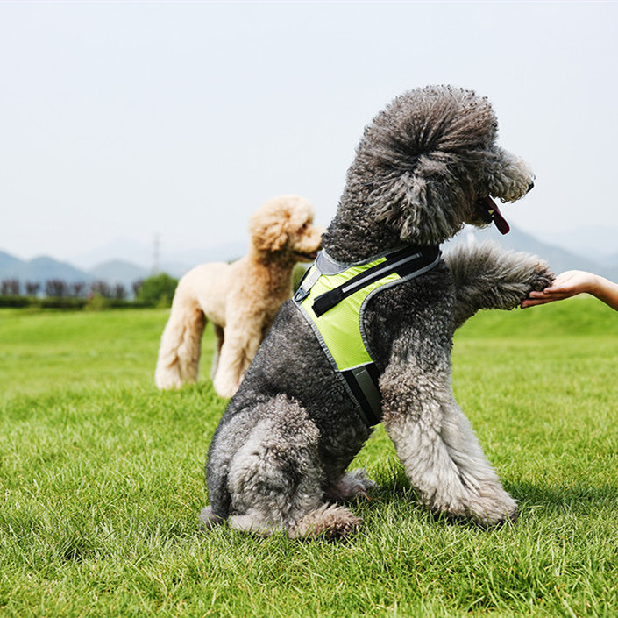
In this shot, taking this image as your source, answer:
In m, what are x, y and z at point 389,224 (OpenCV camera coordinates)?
(0.39, -0.41, 3.12)

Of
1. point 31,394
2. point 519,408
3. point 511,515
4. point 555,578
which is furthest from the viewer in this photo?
point 31,394

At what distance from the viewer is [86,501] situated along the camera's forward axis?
13.1ft

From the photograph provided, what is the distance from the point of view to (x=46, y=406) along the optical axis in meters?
7.00

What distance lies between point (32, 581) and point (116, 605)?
1.62ft

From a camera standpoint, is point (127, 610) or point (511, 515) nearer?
point (127, 610)

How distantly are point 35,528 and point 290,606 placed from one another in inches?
66.7

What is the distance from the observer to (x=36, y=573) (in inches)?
118

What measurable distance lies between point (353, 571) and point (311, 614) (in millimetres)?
324

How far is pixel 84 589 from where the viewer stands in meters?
2.83

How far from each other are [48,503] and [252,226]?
339 cm

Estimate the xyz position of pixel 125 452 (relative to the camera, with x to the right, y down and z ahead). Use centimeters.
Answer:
(-143, 112, 503)

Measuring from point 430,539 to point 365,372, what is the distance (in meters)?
0.82

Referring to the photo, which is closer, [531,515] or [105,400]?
[531,515]

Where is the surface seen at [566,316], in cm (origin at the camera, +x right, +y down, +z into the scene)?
(950, 26, 2383)

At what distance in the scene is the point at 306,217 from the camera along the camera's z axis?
21.2 ft

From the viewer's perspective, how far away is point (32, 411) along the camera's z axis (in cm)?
684

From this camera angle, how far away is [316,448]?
326 cm

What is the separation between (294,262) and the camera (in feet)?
22.0

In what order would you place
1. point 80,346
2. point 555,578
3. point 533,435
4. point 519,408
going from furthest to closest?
point 80,346 > point 519,408 > point 533,435 > point 555,578

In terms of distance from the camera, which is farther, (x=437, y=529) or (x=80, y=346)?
(x=80, y=346)

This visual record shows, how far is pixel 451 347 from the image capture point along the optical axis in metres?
3.31

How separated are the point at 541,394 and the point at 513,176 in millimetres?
4716
